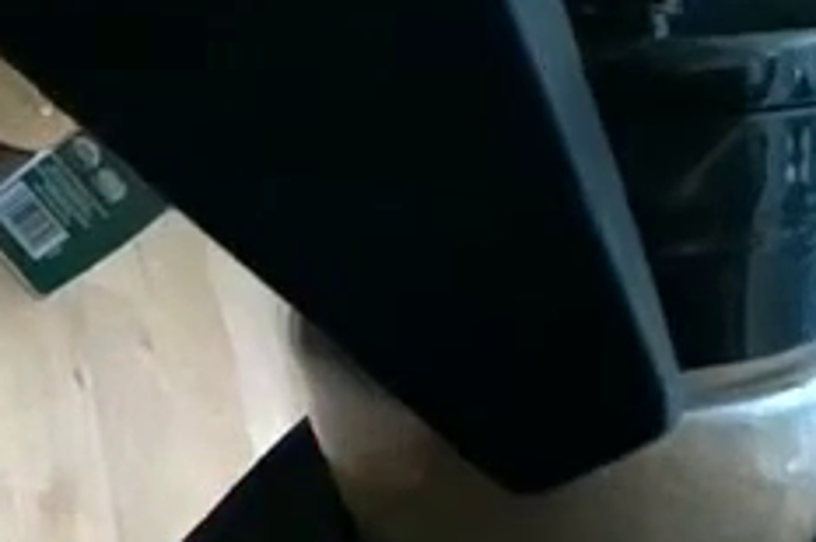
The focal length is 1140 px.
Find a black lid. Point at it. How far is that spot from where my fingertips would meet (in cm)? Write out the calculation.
Where the fingertips would meet: pixel (550, 450), depth ≈ 10.9 cm
Black lid: pixel (737, 110), depth ≈ 6.8 cm
Ahead = object depth - fingertip depth = 6.8 - 10.9 = -4.1 cm
Right of the fingertips ≈ 0.7 cm
Down from the fingertips ≈ -2.7 cm
Distance = √(ahead² + right² + down²) = √((-4.1)² + 0.7² + (-2.7)²) = 5.0 cm
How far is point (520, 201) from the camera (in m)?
0.06
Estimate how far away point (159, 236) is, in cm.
55.9
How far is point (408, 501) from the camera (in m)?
0.07
